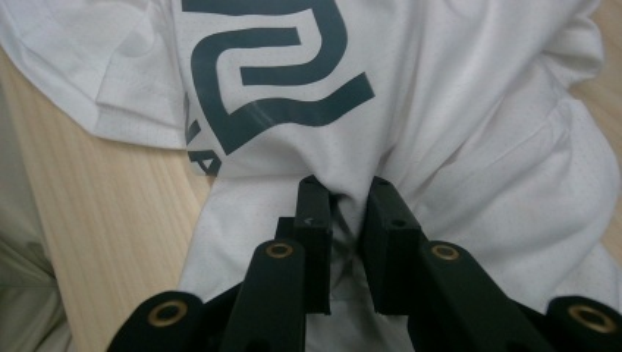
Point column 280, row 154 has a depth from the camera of 103 mm.
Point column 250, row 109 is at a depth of 105 mm.
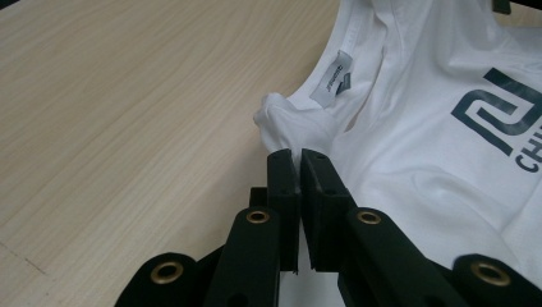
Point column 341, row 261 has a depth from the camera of 79 mm.
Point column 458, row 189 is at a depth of 209 mm.
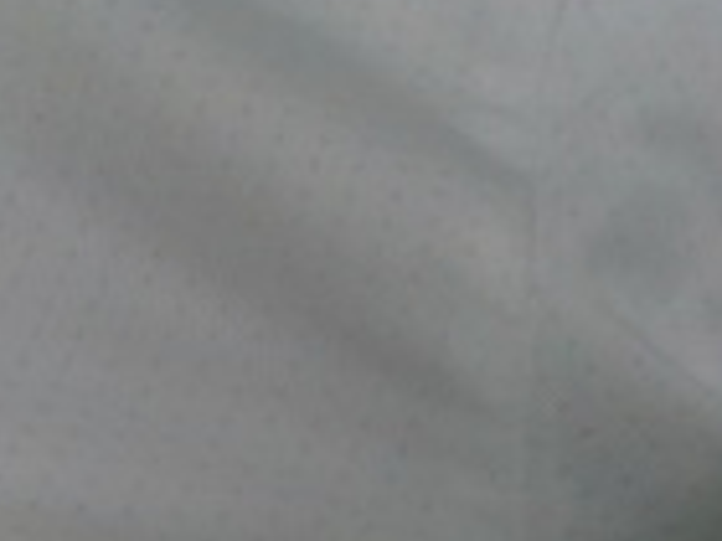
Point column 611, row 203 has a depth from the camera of 114 mm.
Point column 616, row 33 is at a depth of 121 mm.
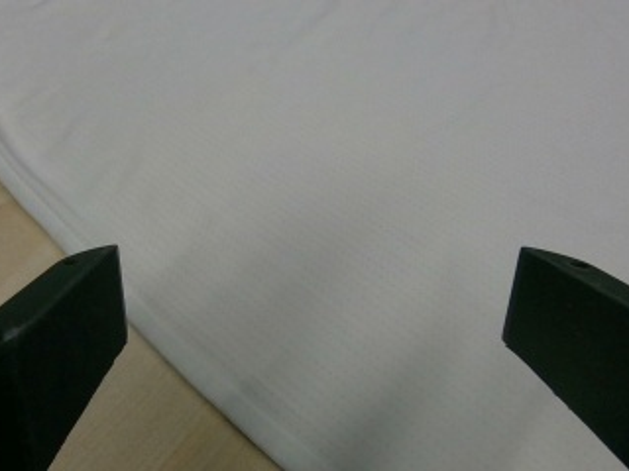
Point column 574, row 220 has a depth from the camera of 176 mm.
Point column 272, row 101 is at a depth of 197 mm.
